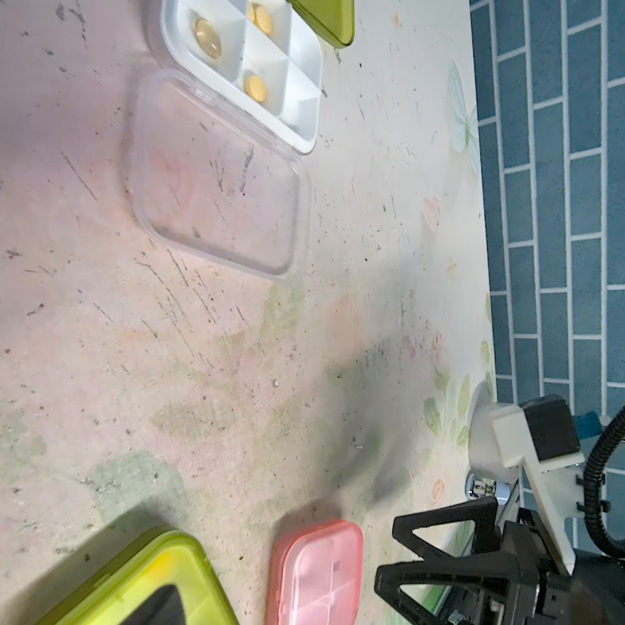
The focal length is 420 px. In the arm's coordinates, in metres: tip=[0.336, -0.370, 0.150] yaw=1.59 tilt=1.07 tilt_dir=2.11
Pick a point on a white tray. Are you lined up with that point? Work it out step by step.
White tray: pixel (243, 48)
Going straight down, the gripper lands at: (93, 484)
Offset right in the picture ≈ 0.057 m
Offset up in the picture ≈ 0.184 m
Picture right, in the arm's axes = (cos(yaw), sin(yaw)) = (cos(1.59), sin(1.59)) = (-0.019, 1.000)
Picture up, in the arm's axes = (-sin(yaw), cos(yaw)) = (-1.000, -0.019)
Move = offset right × picture right + offset up × picture up = 0.057 × (-0.019, 1.000) + 0.184 × (-1.000, -0.019) = (-0.185, 0.054) m
Goal = tip + move = (0.336, -0.370) + (-0.185, 0.054) = (0.151, -0.316) m
Distance to move = √((-0.185)² + 0.054²) = 0.193 m
Lined up (within 0.02 m)? 0.193 ≥ 0.02, so no
